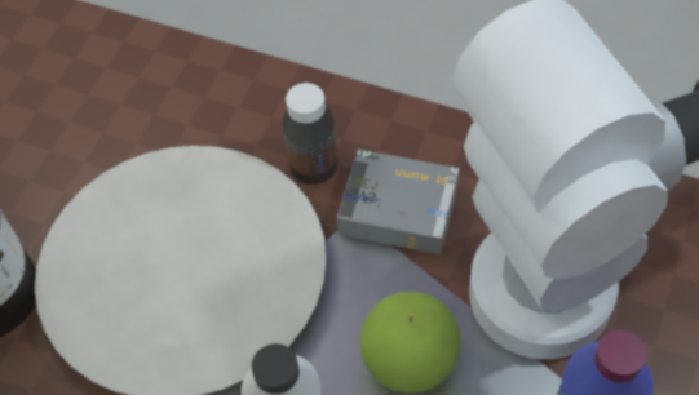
How far back from the lens is pixel (623, 203)?
roughly 578 mm

If I drew a straight line from pixel (44, 291) to pixel (460, 125), how long would it be?
roughly 381 mm

Camera-to-pixel (563, 229) range?
roughly 572 mm

